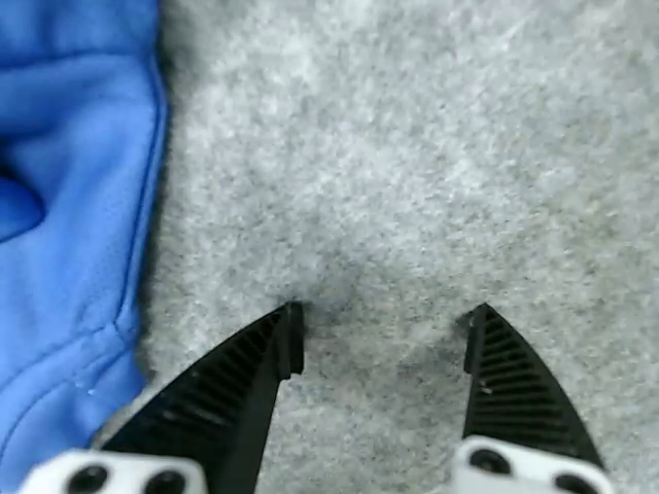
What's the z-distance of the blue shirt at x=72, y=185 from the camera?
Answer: 108 millimetres.
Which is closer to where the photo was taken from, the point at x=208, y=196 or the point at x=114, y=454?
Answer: The point at x=114, y=454.
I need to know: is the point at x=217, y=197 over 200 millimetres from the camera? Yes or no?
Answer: No.
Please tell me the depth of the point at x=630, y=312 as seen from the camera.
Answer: 126 millimetres.
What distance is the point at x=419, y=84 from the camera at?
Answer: 106 millimetres.
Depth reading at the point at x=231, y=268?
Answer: 126 millimetres.
